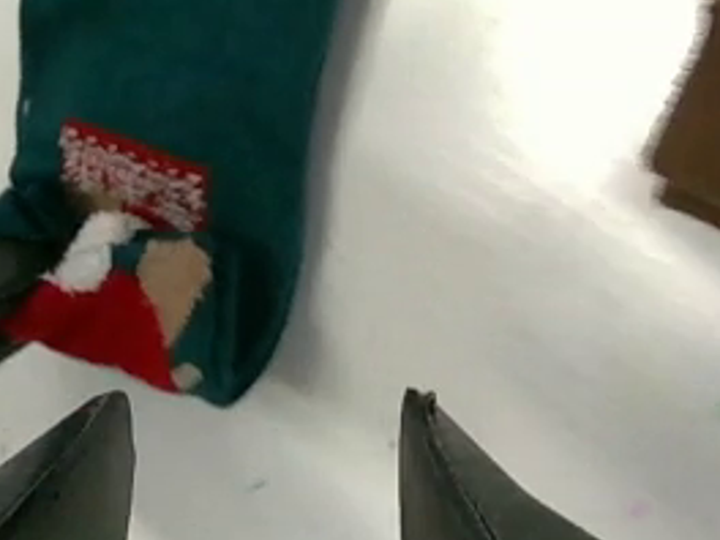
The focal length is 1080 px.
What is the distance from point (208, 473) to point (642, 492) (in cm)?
12.4

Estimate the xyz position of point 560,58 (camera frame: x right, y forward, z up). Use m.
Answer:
(0.036, 0.199, 0.039)

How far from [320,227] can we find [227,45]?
1.79 inches

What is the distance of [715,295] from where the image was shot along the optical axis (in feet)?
0.639

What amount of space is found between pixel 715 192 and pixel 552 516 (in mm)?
92

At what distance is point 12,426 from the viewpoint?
1.122 feet

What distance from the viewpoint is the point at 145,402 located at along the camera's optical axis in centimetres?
29.7

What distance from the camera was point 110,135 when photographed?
0.245 m

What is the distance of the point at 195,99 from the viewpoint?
23.6 centimetres

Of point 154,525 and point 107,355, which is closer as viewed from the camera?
point 107,355

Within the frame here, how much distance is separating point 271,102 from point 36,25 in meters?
0.065

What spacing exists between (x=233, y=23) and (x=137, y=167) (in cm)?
4.1

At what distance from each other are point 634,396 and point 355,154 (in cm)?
7.6

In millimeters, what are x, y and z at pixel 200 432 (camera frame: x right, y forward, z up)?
(-43, 287, -44)

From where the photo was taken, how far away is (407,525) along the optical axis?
5.21 inches

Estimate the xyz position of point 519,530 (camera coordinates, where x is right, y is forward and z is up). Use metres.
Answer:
(0.014, 0.096, -0.023)

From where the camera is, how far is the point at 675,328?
0.659 ft

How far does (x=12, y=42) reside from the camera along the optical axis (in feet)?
0.943

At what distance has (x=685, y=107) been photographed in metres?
0.175
